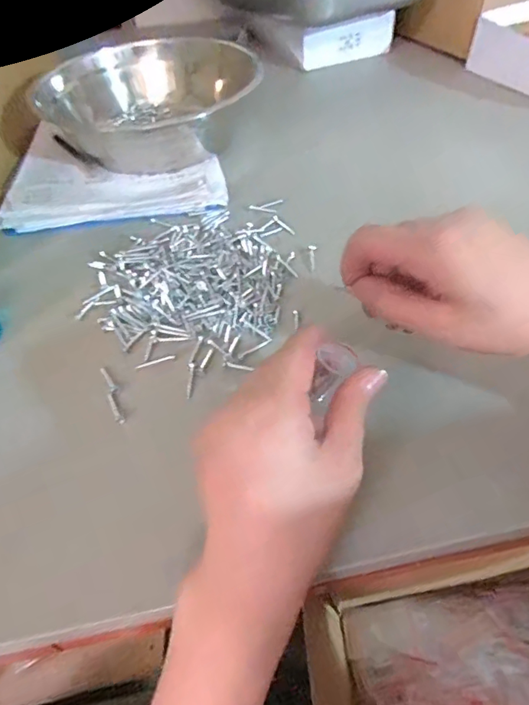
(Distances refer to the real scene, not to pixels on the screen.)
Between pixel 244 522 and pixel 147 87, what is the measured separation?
1.793 ft

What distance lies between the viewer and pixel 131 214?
47.0 centimetres

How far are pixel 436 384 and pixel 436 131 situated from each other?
0.478m

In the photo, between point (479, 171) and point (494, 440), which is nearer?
point (494, 440)

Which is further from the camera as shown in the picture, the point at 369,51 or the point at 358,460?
the point at 369,51

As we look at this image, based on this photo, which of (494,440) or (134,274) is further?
(134,274)

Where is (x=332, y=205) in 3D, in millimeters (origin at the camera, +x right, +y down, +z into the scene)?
(112, -242, 768)

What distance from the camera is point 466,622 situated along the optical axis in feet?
1.229

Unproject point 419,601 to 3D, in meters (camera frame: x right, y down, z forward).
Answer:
(0.129, 0.207, 0.390)

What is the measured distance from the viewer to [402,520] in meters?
0.315

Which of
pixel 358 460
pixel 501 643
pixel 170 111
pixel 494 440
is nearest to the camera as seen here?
pixel 358 460

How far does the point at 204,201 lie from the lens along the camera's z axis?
46.9 centimetres

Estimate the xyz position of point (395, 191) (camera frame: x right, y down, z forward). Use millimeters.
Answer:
(202, -249, 724)

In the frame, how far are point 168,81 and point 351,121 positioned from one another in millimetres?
289

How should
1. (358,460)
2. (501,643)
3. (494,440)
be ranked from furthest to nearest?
(501,643) → (494,440) → (358,460)

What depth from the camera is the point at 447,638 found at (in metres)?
0.364

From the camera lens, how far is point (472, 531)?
1.019 ft

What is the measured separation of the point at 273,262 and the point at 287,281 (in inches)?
0.95

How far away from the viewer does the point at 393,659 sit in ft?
1.178

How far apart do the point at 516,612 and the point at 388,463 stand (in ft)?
0.608

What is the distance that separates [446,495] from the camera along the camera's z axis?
31.9 cm

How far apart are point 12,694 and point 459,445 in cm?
87.5

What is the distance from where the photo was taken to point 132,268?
1.351ft
